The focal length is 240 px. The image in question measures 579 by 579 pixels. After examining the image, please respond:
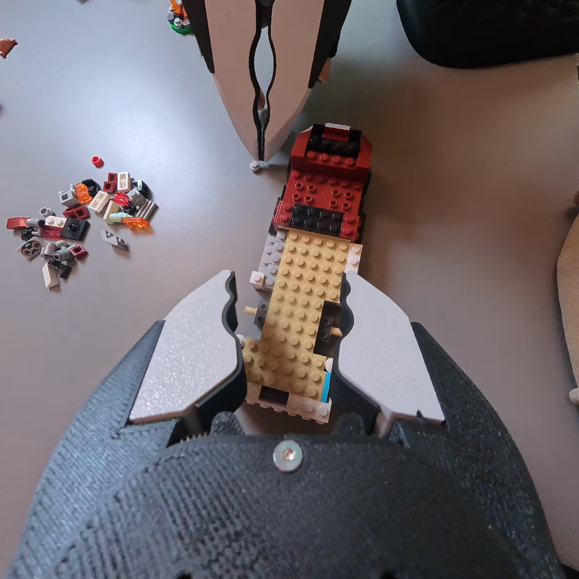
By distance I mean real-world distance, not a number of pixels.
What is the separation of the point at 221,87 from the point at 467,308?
21.1 cm

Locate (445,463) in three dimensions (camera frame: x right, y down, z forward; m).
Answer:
(0.034, 0.038, 0.052)

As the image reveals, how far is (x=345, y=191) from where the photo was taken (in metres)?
0.156

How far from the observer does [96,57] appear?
0.757ft

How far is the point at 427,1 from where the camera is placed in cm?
19.9

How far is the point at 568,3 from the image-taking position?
18.8cm

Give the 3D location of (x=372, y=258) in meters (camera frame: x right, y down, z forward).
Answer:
(0.059, -0.022, 0.172)

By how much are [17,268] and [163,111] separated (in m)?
0.172

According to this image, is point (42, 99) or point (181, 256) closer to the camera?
point (181, 256)

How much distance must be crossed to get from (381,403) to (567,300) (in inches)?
7.24

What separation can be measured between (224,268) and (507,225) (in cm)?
20.4

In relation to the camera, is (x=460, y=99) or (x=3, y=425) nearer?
(x=3, y=425)

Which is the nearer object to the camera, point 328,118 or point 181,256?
point 181,256

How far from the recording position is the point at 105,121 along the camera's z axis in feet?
0.698

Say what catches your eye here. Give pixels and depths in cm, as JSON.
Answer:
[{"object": "grey table", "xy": [438, 219], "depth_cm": 17.6}, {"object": "small grey stud", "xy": [256, 165], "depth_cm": 18.9}]

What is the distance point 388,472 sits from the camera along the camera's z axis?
4.8 cm

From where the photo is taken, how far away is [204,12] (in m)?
0.128

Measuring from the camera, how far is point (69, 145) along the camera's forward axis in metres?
0.208
